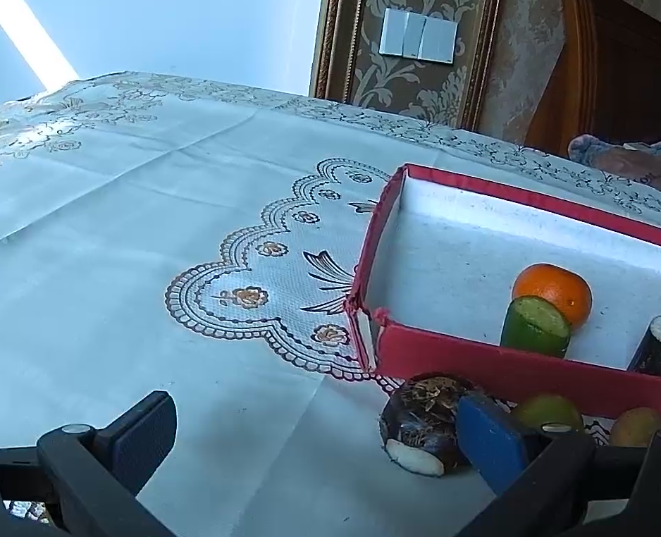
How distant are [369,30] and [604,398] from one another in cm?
85.3

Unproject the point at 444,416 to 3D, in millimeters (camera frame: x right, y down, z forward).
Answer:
(40, 51, 177)

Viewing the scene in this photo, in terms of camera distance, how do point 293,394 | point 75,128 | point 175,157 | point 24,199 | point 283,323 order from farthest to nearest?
point 75,128 > point 175,157 > point 24,199 > point 283,323 > point 293,394

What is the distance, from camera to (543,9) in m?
1.114

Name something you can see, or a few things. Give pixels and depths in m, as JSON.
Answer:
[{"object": "red tray", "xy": [598, 378], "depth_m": 0.195}, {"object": "patterned tablecloth", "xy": [41, 262], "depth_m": 0.253}, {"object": "dark brown fruit", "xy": [425, 421], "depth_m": 0.176}]

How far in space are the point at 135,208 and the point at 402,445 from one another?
0.767ft

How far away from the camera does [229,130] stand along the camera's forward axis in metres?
0.500

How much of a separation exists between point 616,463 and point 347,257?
0.234m

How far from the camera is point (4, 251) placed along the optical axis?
0.840 ft

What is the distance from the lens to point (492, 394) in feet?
0.692

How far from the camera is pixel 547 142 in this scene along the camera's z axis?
3.967ft

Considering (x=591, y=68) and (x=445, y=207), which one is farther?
(x=591, y=68)

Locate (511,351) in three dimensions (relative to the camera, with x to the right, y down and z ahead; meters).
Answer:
(0.070, 0.032, 0.196)

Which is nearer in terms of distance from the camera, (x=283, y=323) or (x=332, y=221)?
(x=283, y=323)

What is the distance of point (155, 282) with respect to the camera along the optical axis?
256 millimetres

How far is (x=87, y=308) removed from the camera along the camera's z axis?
8.95 inches

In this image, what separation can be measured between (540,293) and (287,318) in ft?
0.413

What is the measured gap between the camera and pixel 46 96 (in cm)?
55.7
